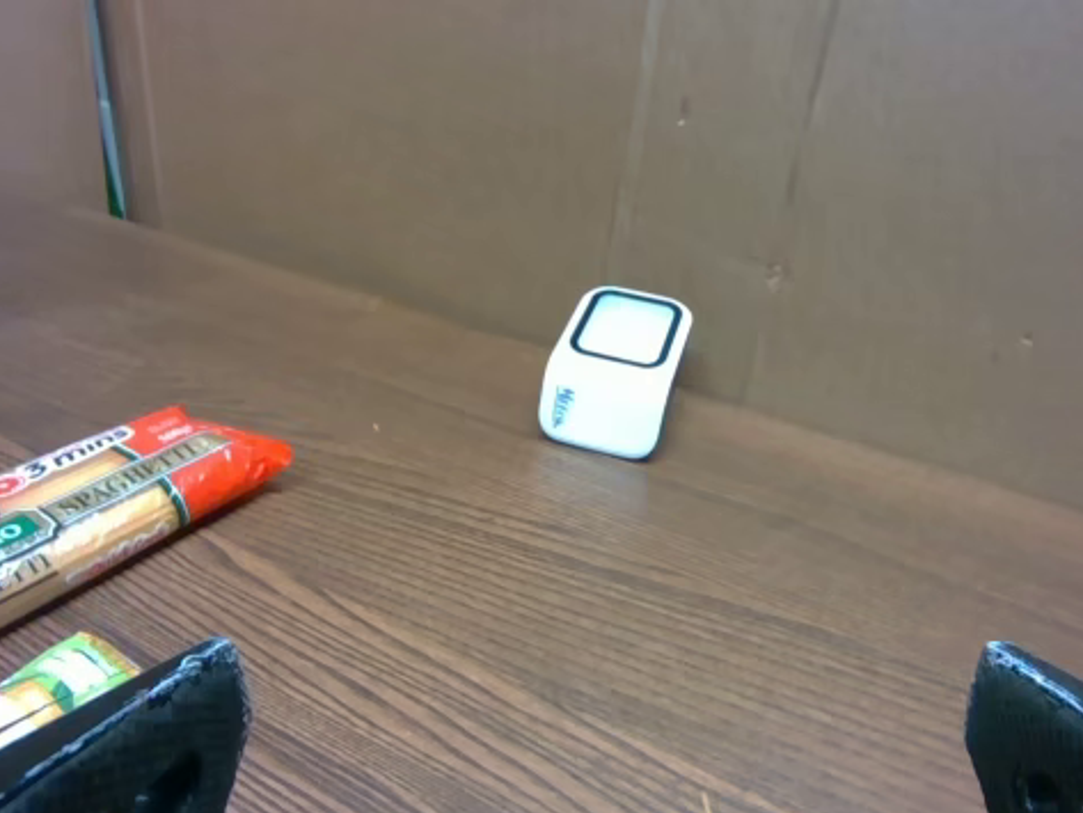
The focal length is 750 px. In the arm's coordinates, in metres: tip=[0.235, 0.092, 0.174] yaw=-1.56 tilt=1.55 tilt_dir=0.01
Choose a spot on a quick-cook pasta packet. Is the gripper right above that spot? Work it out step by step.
Quick-cook pasta packet: pixel (3, 546)
Going straight down, the gripper lands: below the picture
Gap right in the picture ~ -0.245 m
Gap up in the picture ~ 0.189 m
Picture right, in the arm's axes = (cos(yaw), sin(yaw)) = (cos(-1.56), sin(-1.56)) = (0.011, -1.000)
Picture up, in the arm's axes = (-sin(yaw), cos(yaw)) = (1.000, 0.011)
Move = gap right * picture right + gap up * picture up = -0.245 * (0.011, -1.000) + 0.189 * (1.000, 0.011) = (0.186, 0.247) m
Target = tip + move = (0.235, 0.092) + (0.186, 0.247) = (0.421, 0.339) m
Distance to move = sqrt(0.186**2 + 0.247**2) = 0.309 m
Lined up (within 0.02 m)? 0.309 >= 0.02, so no
